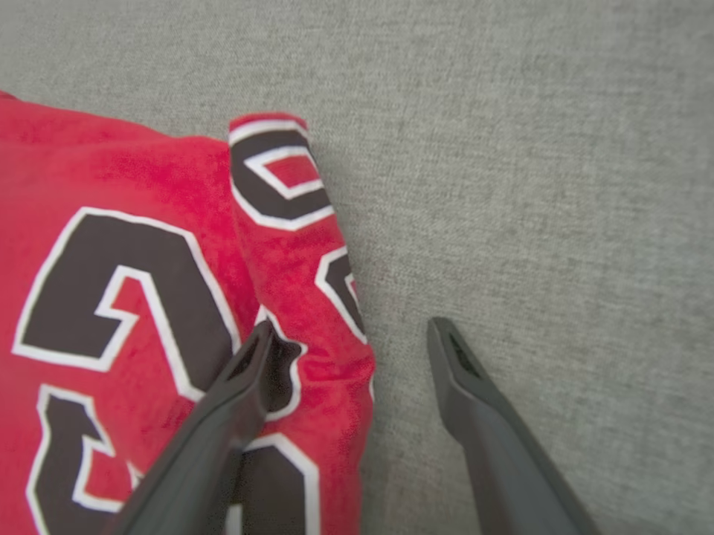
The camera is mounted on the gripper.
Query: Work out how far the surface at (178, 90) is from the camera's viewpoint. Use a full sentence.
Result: The distance between the lens and the surface at (178, 90) is 14.3 centimetres.
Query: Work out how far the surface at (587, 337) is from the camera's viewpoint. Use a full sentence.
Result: The distance between the lens and the surface at (587, 337) is 8.4 centimetres.
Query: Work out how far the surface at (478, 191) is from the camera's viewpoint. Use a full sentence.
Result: The distance between the lens and the surface at (478, 191) is 9.9 centimetres.
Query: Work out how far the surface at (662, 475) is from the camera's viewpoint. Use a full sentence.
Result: The distance between the lens and the surface at (662, 475) is 7.5 centimetres.
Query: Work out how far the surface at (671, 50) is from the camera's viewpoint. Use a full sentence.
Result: The distance between the lens and the surface at (671, 50) is 9.3 centimetres.
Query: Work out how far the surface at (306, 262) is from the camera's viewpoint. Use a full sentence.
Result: The distance between the lens and the surface at (306, 262) is 8.4 centimetres.
